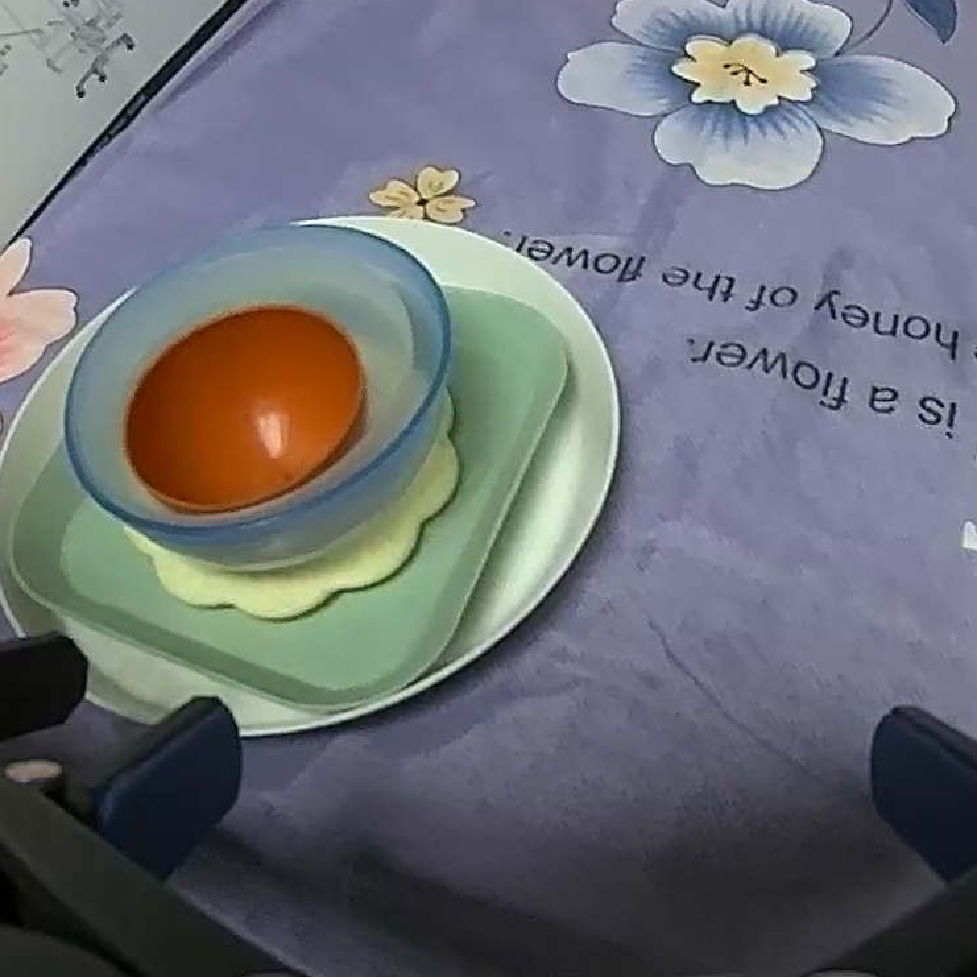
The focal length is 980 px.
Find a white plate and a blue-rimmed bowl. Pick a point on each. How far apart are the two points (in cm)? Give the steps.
White plate: at (563, 495), depth: about 25.4 cm
Blue-rimmed bowl: at (343, 274), depth: about 25.4 cm
Gap in the image plane: about 8.3 cm
Depth gap = 25.4 - 25.4 = 0.0 cm
Distance = sqrt(gap in the image plane^2 + depth gap^2) = sqrt(8.3^2 + 0.0^2) = 8.3 cm
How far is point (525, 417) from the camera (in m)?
0.270
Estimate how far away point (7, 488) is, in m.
0.261
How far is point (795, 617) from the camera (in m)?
0.247
